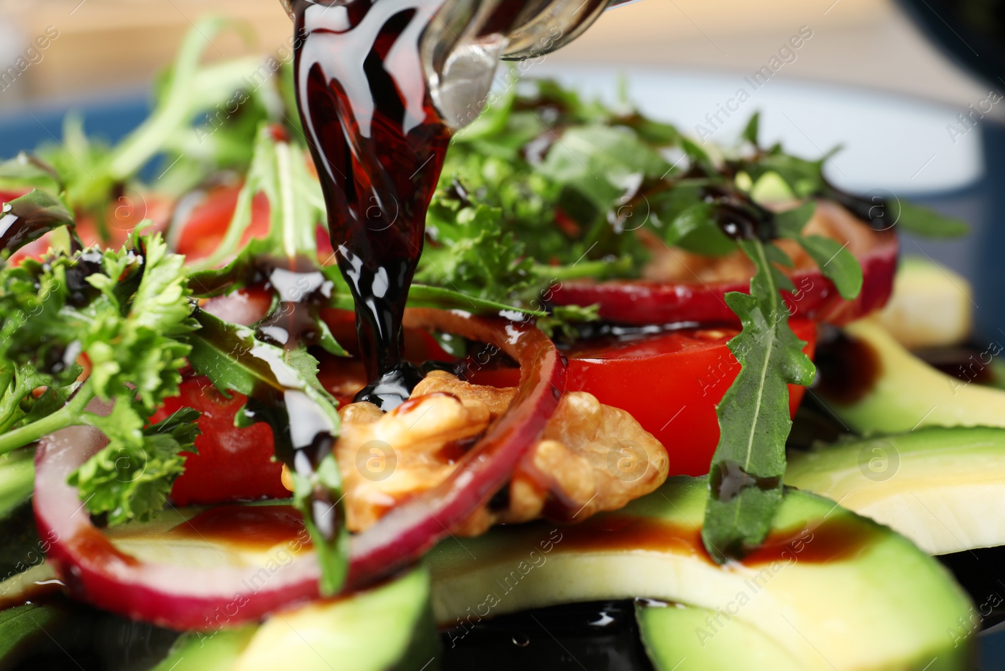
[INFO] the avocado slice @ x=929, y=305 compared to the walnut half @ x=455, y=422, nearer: The walnut half
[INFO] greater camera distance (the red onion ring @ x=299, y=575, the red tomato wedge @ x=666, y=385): The red tomato wedge
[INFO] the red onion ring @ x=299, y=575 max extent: 4.8 centimetres
